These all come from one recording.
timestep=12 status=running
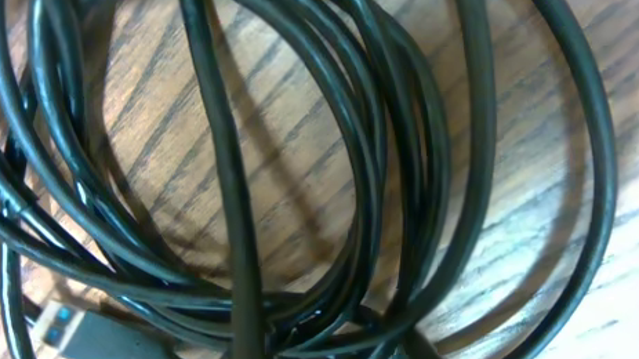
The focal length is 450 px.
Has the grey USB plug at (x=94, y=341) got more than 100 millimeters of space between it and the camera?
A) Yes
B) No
A
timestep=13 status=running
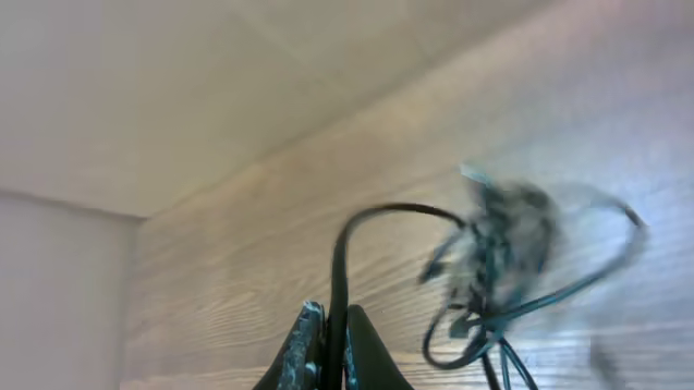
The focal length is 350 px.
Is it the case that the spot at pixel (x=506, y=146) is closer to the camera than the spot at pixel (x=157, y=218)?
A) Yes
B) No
A
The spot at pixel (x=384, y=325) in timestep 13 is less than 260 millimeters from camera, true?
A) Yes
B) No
B
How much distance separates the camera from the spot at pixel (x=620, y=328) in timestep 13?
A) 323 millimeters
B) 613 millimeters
A
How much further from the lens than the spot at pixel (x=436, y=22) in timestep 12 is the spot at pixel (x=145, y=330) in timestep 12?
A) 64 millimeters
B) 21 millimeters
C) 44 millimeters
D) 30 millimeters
C
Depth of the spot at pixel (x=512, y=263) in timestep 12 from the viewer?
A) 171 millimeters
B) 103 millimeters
B
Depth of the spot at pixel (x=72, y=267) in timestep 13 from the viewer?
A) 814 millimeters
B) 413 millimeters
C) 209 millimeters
A
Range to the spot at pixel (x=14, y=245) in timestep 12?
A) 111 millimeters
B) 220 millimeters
A
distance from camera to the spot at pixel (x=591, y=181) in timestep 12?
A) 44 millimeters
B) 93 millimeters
B
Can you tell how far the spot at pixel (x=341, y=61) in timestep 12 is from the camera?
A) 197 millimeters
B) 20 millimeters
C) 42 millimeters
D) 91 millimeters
D
